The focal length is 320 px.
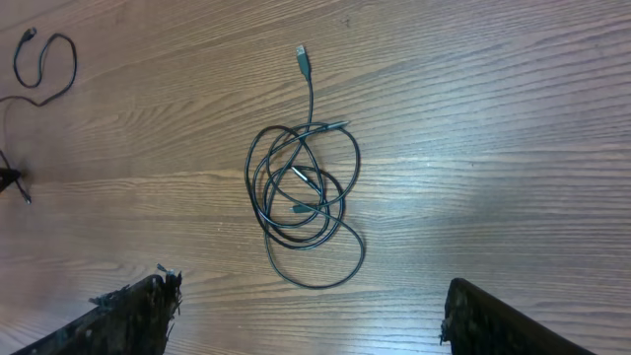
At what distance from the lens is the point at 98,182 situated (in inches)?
24.64

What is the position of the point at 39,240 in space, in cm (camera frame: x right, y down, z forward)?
(-60.7, 14.3, 70.5)

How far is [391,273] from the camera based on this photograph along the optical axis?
402 mm

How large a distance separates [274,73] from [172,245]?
1.105 feet

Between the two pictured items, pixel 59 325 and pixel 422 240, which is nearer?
pixel 422 240

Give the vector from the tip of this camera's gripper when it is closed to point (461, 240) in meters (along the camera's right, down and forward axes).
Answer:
(0.174, 0.040, 0.276)

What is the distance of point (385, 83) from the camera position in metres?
0.404

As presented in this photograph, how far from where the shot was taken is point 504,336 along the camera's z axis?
0.223ft

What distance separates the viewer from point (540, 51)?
339 mm

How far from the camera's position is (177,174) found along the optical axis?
1.780 feet

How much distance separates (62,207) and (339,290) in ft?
2.044

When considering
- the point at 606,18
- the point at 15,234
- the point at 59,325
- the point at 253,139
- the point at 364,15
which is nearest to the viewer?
the point at 606,18

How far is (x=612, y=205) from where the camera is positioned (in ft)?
1.036

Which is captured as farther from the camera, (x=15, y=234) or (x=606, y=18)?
(x=15, y=234)

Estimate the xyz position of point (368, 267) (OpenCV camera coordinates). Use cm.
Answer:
(7.2, 11.9, 41.4)

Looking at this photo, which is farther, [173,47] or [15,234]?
[15,234]

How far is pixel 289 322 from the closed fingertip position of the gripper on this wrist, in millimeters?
407

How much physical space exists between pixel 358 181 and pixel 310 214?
0.083m

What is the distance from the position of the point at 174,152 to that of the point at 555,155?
0.538 meters

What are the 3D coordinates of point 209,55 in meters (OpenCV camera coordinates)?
(-0.167, -0.195, 0.517)

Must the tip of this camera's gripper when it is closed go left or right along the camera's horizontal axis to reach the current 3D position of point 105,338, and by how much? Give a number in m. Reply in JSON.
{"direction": "left", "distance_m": 0.042}

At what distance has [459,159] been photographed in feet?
1.215

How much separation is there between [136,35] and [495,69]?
0.594 m

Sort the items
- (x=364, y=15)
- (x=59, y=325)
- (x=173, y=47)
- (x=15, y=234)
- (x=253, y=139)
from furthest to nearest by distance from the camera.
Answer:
(x=15, y=234) > (x=59, y=325) > (x=173, y=47) > (x=253, y=139) > (x=364, y=15)

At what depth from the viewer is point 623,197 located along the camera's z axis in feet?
1.025

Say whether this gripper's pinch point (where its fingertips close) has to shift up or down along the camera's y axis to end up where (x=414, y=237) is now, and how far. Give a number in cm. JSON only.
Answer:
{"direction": "down", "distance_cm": 4.0}

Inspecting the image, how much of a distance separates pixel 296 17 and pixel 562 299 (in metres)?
0.472
